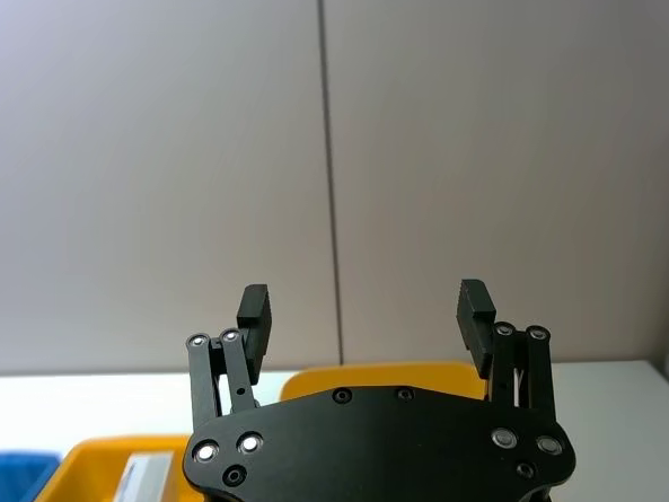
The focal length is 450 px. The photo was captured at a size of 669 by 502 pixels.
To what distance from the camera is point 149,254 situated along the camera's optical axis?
21.10 inches

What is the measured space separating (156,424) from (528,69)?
56.2 cm

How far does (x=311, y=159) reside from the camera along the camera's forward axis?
18.73 inches

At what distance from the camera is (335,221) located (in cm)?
50.0

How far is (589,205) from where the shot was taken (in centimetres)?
46.2

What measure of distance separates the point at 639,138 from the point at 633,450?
316 millimetres

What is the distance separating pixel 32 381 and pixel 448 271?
568 mm

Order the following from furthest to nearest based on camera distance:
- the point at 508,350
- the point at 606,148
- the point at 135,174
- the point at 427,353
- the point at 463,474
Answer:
1. the point at 427,353
2. the point at 135,174
3. the point at 606,148
4. the point at 508,350
5. the point at 463,474

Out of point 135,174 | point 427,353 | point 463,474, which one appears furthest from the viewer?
point 427,353

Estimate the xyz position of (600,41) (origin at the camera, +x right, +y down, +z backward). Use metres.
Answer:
(0.258, -0.203, -0.415)

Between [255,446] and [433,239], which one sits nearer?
[255,446]

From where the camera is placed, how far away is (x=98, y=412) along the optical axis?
1.794ft

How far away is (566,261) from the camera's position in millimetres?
488

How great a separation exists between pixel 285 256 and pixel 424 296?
17.0 cm

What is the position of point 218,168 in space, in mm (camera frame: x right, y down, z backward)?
(-127, -91, -488)

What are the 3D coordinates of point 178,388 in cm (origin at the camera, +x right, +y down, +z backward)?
(-20.0, 17.7, -57.6)

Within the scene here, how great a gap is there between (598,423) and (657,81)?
0.357 m

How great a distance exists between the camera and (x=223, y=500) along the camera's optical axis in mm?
101

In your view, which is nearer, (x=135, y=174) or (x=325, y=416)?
(x=325, y=416)

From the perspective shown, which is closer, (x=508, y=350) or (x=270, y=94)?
(x=508, y=350)

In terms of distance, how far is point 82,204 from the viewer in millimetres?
518

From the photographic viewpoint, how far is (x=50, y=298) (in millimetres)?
575

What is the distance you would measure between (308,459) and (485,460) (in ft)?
0.134
